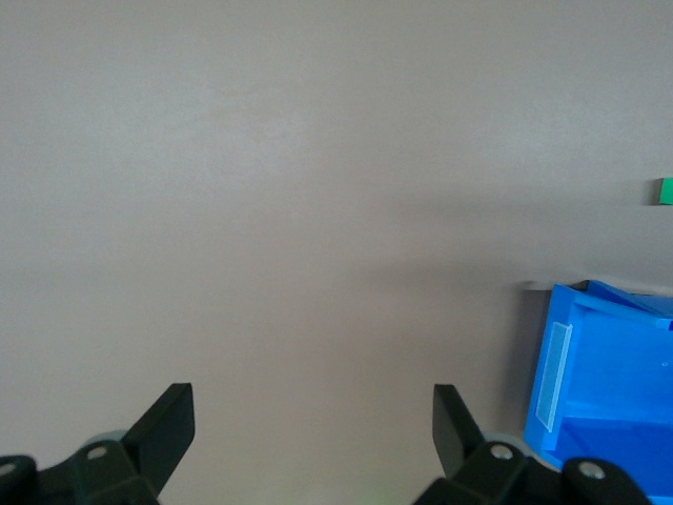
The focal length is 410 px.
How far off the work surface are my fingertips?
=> The drop is 0.417m.
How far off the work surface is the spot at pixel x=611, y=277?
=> Its height is 0.000m.
